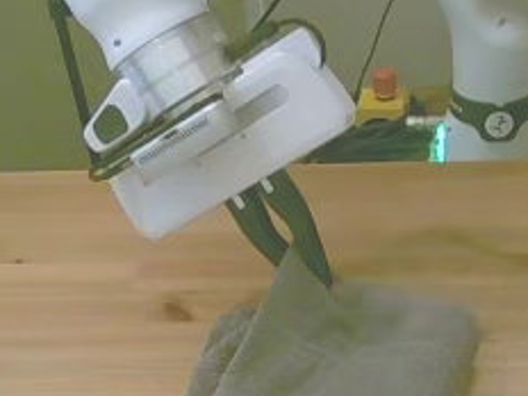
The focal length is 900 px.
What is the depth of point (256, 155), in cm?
66.6
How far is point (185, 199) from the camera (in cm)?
69.0
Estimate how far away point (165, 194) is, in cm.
69.2
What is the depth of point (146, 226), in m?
0.704
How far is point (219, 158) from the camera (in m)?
0.673
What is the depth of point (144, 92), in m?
0.642
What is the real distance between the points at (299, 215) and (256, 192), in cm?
3.8
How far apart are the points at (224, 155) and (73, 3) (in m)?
0.150
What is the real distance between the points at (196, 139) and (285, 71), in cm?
9.0
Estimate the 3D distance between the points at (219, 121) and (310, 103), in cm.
7.3
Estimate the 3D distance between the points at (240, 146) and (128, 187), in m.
0.099
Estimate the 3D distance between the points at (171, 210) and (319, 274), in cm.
12.4
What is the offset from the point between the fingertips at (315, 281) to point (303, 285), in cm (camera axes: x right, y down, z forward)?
-0.8, 0.3, -0.9
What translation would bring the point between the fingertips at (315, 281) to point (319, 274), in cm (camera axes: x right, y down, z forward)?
0.4, -0.6, -1.3
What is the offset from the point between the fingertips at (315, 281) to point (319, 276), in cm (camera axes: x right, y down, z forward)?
0.4, -0.4, -1.4
